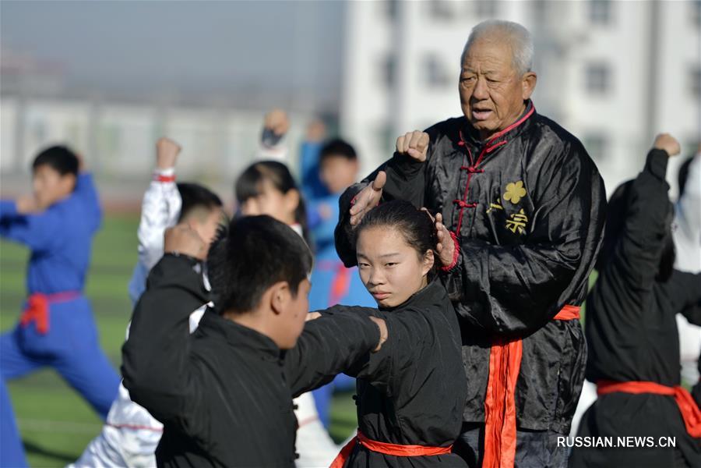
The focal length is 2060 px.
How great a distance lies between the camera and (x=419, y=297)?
22.8ft

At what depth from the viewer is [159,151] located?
10344 mm

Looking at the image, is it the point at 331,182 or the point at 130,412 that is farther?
the point at 331,182

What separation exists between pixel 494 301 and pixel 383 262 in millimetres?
561

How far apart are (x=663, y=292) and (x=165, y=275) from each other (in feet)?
16.7

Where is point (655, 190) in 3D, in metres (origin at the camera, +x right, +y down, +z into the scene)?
(1.40, -0.20, 9.51)

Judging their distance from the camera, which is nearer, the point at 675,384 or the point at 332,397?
the point at 675,384

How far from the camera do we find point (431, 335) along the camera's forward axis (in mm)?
6574

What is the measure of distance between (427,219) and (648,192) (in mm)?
2667

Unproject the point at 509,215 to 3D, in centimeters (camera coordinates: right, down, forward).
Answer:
(59, -7, 763)

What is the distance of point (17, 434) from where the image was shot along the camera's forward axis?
417 inches

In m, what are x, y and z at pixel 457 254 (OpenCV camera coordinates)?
(0.37, 0.07, 7.17)

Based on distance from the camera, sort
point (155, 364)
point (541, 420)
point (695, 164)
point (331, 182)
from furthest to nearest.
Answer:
point (331, 182) > point (695, 164) > point (541, 420) > point (155, 364)

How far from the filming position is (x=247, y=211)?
11508 mm

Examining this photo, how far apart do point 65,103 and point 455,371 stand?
60153 mm

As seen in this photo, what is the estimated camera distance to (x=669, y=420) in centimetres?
971

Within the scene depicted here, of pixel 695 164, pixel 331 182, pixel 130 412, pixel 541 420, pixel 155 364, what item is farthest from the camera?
pixel 331 182

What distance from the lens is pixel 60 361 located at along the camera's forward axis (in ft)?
43.6

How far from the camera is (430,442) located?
680cm

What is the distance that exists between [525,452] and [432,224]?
103cm

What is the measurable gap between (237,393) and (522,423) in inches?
88.1

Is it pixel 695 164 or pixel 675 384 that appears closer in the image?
pixel 675 384

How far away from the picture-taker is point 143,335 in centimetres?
522
